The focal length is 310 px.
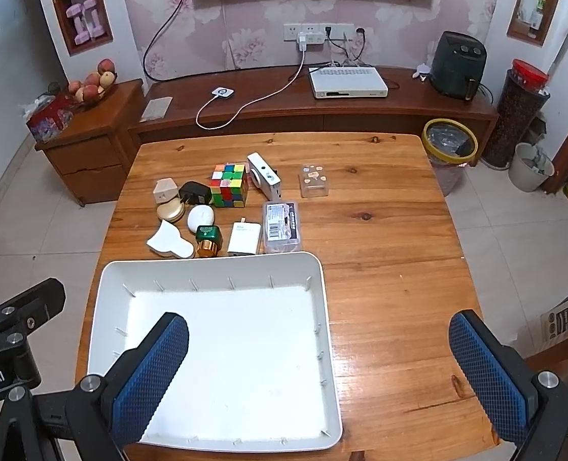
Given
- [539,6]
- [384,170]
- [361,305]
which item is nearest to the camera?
[361,305]

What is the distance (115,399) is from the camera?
0.067 meters

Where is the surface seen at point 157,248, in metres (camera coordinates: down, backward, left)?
(0.030, -0.482, 0.207)

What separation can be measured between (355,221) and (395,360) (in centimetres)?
24.0

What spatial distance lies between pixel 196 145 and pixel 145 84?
103.1 centimetres

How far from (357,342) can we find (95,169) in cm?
136.3

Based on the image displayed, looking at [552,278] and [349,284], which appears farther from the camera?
[552,278]

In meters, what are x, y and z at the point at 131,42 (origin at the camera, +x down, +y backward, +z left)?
(-0.854, -1.138, 0.737)

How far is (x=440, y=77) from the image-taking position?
119.9 centimetres

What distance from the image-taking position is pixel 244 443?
31.3 centimetres

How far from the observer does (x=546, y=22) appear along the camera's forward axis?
906mm

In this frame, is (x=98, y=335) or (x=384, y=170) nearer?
(x=98, y=335)

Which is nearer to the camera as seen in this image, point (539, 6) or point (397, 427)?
point (397, 427)

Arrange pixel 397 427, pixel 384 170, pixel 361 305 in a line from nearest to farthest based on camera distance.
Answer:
pixel 397 427 < pixel 361 305 < pixel 384 170

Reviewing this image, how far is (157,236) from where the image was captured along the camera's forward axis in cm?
49.4

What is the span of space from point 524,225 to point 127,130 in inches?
75.22

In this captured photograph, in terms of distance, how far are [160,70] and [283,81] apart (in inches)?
26.00

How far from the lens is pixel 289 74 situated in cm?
134.9

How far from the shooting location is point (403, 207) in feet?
1.737

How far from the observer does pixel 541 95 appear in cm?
98.2

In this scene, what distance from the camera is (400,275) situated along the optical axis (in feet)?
1.495

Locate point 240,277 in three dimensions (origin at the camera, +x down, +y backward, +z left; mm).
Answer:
(66, -432, 62)

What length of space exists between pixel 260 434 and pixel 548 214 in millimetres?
1745
